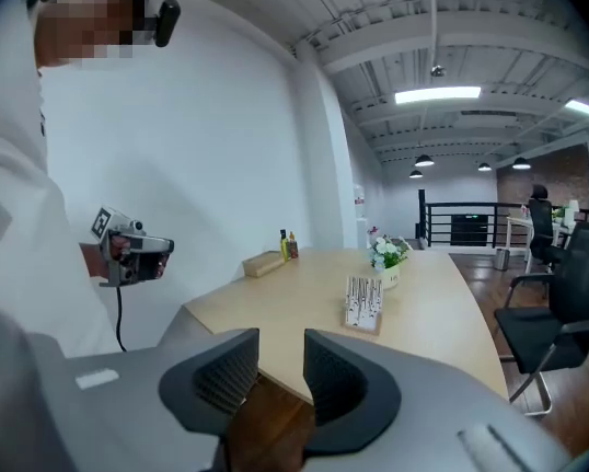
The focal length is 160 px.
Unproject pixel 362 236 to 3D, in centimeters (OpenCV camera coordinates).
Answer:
(89.3, -0.7, 209.6)

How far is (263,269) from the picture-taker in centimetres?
84.9

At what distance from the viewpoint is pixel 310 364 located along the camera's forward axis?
0.09 metres

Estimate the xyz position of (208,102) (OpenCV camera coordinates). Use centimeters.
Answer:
(-44.7, -73.9, 70.3)

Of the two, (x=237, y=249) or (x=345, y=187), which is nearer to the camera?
(x=237, y=249)

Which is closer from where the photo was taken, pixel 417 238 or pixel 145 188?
pixel 145 188

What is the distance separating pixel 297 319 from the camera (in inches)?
18.09

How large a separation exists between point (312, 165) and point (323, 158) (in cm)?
12.3

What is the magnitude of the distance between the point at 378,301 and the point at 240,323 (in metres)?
0.40

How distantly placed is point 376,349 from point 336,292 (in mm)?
548

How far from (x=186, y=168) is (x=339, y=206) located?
121.1 centimetres

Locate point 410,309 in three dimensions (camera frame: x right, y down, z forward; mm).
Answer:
(352, 213, 420)

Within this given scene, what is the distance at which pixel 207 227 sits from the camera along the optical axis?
71.8 cm

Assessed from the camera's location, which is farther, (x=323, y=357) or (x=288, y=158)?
(x=288, y=158)

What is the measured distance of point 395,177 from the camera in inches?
174.96

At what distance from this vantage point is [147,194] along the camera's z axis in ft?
1.65

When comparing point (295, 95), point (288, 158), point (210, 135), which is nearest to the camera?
point (210, 135)

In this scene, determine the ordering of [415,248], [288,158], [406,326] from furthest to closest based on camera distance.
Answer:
[415,248], [288,158], [406,326]

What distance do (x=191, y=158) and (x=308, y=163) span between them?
3.570 ft

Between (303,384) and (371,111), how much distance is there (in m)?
4.11

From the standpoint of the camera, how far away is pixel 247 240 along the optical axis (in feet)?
3.00

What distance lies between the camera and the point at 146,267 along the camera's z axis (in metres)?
0.27

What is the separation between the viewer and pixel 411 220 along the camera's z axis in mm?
4415
